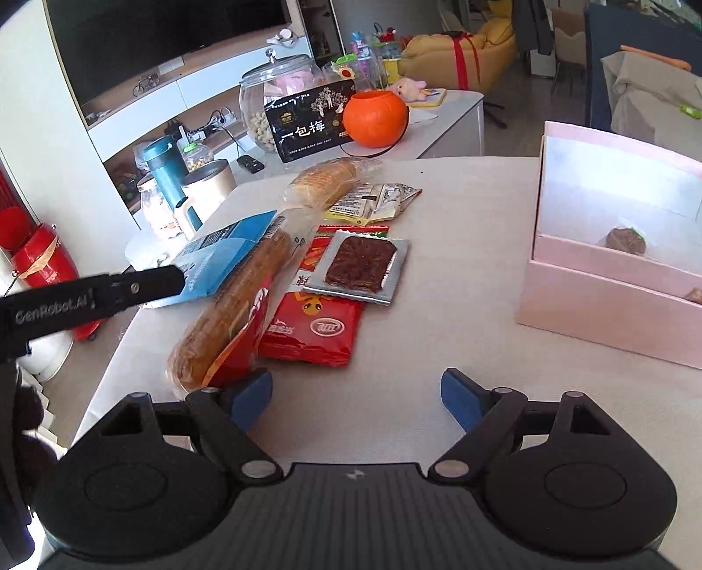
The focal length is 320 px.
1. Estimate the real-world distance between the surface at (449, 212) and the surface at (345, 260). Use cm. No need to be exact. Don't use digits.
eleven centimetres
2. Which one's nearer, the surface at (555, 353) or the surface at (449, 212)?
the surface at (555, 353)
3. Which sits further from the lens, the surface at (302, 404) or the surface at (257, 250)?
the surface at (257, 250)
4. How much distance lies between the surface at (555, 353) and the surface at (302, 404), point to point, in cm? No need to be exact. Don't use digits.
fifteen centimetres
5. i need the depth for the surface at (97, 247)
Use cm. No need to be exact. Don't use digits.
one hundred twenty-six centimetres
